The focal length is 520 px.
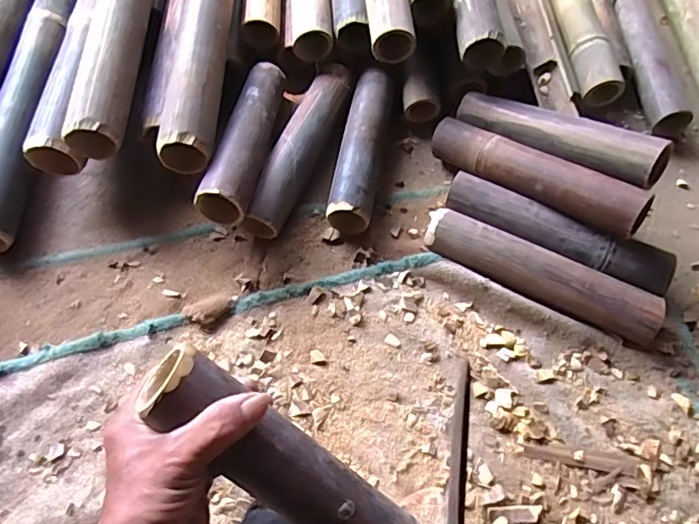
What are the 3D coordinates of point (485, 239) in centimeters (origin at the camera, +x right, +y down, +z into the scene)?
(16.0, -2.7, 60.7)

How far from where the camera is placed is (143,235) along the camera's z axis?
66.6cm

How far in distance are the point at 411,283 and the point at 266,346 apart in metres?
0.19

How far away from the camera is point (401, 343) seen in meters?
0.60

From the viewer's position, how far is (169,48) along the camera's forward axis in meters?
0.68

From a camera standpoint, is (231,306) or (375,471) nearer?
(375,471)

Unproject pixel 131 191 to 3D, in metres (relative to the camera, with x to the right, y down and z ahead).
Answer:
(-0.281, -0.091, 0.685)

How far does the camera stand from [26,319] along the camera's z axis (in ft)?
2.01

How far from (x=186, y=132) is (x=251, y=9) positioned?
0.26 m

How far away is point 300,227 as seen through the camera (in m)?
0.66

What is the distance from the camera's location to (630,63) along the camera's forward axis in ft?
2.46

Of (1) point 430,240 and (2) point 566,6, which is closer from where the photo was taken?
(1) point 430,240

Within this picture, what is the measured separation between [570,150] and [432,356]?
11.55 inches

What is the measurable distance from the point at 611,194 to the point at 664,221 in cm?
17.9

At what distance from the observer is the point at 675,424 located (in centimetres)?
55.5

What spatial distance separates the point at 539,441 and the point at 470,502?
10.0 centimetres

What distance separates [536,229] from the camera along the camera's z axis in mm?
617

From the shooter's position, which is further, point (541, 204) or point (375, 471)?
point (541, 204)

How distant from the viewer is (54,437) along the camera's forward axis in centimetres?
55.7

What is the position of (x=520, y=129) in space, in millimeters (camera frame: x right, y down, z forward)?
(213, -166, 642)

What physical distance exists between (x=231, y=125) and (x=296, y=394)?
0.33 m

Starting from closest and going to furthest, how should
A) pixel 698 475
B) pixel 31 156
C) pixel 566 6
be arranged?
pixel 698 475
pixel 31 156
pixel 566 6

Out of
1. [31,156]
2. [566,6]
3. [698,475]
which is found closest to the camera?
[698,475]
